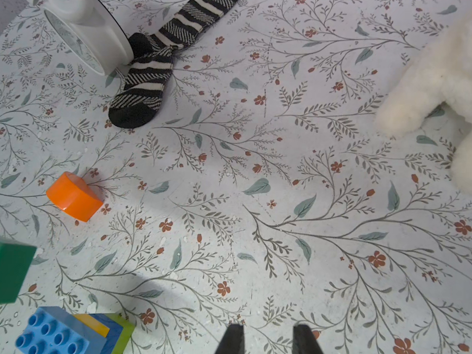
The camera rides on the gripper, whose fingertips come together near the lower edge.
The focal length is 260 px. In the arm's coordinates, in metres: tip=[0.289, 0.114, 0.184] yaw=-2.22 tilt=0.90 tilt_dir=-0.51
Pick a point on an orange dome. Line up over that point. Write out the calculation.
Orange dome: pixel (74, 196)
Where the gripper would land: (299, 327)
Gap right in the image ≈ -0.272 m
Gap up in the image ≈ 0.136 m
Image right, in the arm's axes = (cos(yaw), sin(yaw)) = (cos(-2.22), sin(-2.22)) = (-0.605, -0.797)
Image up, in the arm's axes = (-sin(yaw), cos(yaw)) = (0.797, -0.605)
Move = gap right × image right + gap up × image up = -0.272 × (-0.605, -0.797) + 0.136 × (0.797, -0.605) = (0.273, 0.135) m
Goal = tip + move = (0.289, 0.114) + (0.273, 0.135) = (0.562, 0.249) m
Length of the move = √(0.273² + 0.135²) = 0.305 m
Lined up already (within 0.02 m)? 0.305 ≥ 0.02, so no
